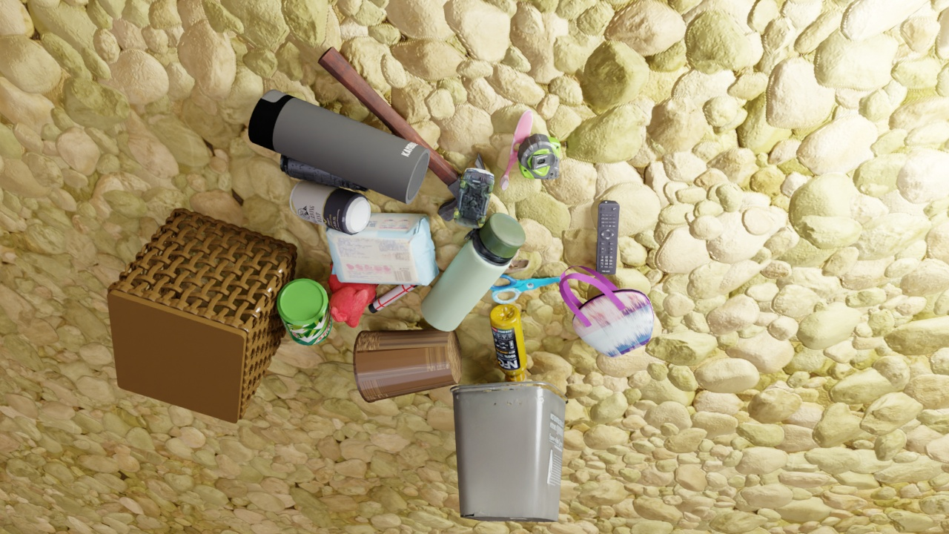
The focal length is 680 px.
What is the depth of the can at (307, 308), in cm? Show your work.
Opposite edges: (305, 278), (305, 345)
True size parallel to the image plane ≈ 11.7 cm
Size in pixels = 345 - 278 = 67 px
Distance = focal length * true size / size in pixels = 680 * 11.7 / 67 = 118.7 cm
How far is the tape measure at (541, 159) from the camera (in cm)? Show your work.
Opposite edges: (538, 133), (538, 179)
True size parallel to the image plane ≈ 6.4 cm
Size in pixels = 179 - 133 = 46 px
Distance = focal length * true size / size in pixels = 680 * 6.4 / 46 = 94.6 cm
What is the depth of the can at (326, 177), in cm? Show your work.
Opposite edges: (280, 158), (365, 191)
True size parallel to the image plane ≈ 13.6 cm
Size in pixels = sqrt((365 - 280)^2 + (191 - 158)^2) = 91 px
Distance = focal length * true size / size in pixels = 680 * 13.6 / 91 = 101.6 cm
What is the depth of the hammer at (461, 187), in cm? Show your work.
Opposite edges: (333, 48), (475, 226)
True size parallel to the image plane ≈ 32.5 cm
Size in pixels = sqrt((475 - 333)^2 + (226 - 48)^2) = 228 px
Distance = focal length * true size / size in pixels = 680 * 32.5 / 228 = 96.9 cm
